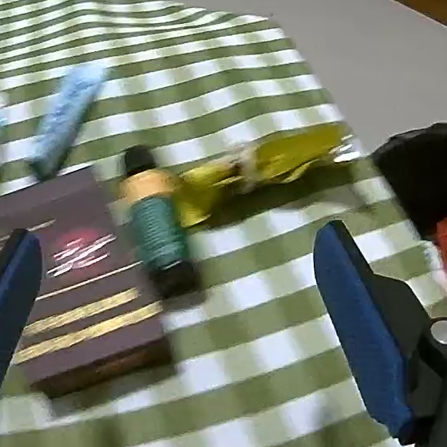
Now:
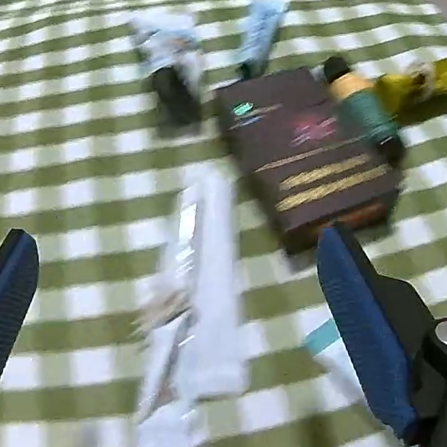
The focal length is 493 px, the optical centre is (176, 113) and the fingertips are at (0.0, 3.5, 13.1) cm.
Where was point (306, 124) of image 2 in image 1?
[75, 246]
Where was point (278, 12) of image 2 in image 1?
[94, 83]
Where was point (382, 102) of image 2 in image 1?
[181, 207]
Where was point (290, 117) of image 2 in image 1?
[61, 236]
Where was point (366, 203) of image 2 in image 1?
[125, 353]
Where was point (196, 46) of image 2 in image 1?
out of view
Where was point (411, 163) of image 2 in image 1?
[218, 278]
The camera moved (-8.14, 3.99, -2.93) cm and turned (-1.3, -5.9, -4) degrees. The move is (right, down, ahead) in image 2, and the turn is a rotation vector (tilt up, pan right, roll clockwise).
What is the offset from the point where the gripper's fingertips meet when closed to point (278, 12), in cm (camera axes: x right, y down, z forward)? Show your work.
Match in image 1: (94, 83)
Lens distortion: small
With the camera's turn undone = (94, 83) rotated by (1.3, 5.9, 4) degrees = (148, 68)
Parallax in x = 148 − 278 = -130 px
Pixels from centre = 148 − 176 = -28 px
Depth = (focal length × move right − pixels from centre × move ahead) ÷ parallax = (493 × (-8.14) − (-28) × (-2.93)) ÷ (-130) = (-4013.02 − 82.04) ÷ (-130) = -4095.06 ÷ (-130) = 31.5 cm
Right of the camera ≈ 6.7 cm
Down from the camera ≈ -6.6 cm
From the fingertips = (right, down, depth) − fingertips = (6.7, -6.6, 31.5) − (0.0, 3.5, 13.1) = (6.7, -10.1, 18.4) cm
Would the fingertips close on that exact spot? no
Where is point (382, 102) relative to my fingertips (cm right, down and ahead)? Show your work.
Match in image 1: (181, 207)
Lens distortion: too large to triangulate
Depth by eye ≈ 23.7 cm
Right of the camera ≈ 10.6 cm
Down from the camera ≈ -0.5 cm
From the fingertips = (right, down, depth) − fingertips = (10.6, -0.5, 23.7) − (0.0, 3.5, 13.1) = (10.6, -4.0, 10.6) cm
Would the fingertips close on that exact spot? no
